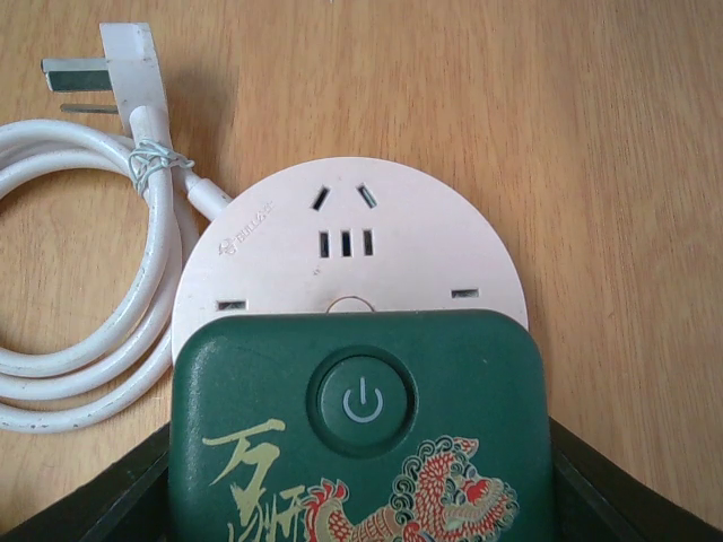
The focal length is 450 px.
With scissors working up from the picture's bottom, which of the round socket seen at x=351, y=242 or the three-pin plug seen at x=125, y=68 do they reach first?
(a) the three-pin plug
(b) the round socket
b
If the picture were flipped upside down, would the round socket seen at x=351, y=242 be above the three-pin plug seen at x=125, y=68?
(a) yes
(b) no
a
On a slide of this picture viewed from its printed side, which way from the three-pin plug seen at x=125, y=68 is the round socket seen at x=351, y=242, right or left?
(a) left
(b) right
b
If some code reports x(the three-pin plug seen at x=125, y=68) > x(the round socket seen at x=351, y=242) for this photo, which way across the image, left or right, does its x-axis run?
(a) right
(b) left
b
